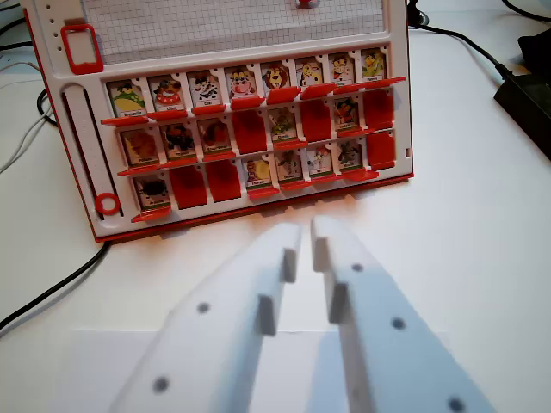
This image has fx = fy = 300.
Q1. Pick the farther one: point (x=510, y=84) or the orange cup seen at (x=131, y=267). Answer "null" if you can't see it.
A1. null

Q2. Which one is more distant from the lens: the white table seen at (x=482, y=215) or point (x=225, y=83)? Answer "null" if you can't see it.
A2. the white table seen at (x=482, y=215)

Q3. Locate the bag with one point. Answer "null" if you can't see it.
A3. null

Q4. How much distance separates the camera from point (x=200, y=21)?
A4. roughly 24.2 centimeters

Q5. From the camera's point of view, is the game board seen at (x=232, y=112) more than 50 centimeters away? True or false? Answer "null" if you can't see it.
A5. false

